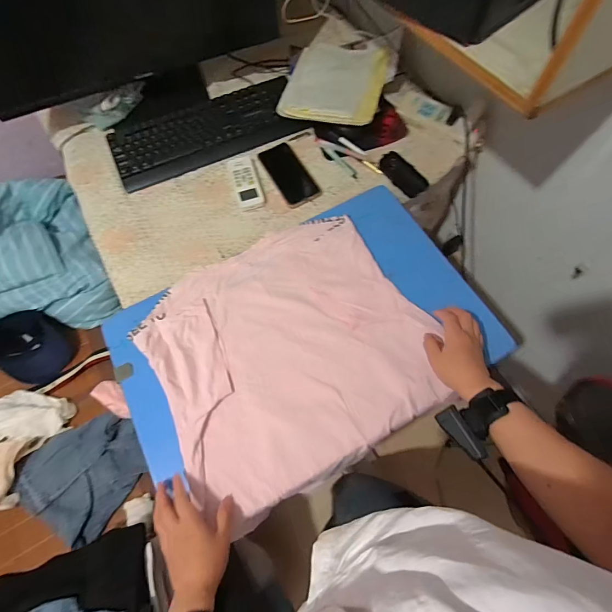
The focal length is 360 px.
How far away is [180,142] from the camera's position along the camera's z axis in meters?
0.780

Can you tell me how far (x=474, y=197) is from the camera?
92.7 cm

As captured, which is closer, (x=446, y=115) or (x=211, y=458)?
(x=211, y=458)

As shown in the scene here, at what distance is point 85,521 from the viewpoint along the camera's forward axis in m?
0.805

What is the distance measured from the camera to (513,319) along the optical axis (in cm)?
103.2

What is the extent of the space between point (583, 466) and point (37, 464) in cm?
107.4

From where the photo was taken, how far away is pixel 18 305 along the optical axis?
3.123 ft

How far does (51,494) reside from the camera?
0.837 metres

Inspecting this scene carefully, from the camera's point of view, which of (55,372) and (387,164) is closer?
(387,164)

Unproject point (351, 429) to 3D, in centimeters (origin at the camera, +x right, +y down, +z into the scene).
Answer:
(6.8, 18.6, 53.6)

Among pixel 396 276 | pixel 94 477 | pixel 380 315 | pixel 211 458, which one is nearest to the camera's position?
pixel 211 458

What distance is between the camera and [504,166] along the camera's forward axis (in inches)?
31.52

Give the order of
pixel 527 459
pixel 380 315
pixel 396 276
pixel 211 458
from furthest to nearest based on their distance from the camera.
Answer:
pixel 396 276 → pixel 380 315 → pixel 211 458 → pixel 527 459

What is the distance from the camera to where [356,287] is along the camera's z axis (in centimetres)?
61.9

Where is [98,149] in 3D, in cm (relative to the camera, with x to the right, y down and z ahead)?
(-47.4, -35.8, 81.2)

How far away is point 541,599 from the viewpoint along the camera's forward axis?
0.172m

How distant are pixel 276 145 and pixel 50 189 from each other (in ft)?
2.335

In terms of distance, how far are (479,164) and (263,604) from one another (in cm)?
113.0

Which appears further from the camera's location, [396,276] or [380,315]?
[396,276]

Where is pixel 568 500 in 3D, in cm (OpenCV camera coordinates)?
(24.8, 18.4, 33.6)

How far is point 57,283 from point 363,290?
83.3cm

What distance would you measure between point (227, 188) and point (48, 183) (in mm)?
643

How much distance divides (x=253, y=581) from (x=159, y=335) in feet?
2.063
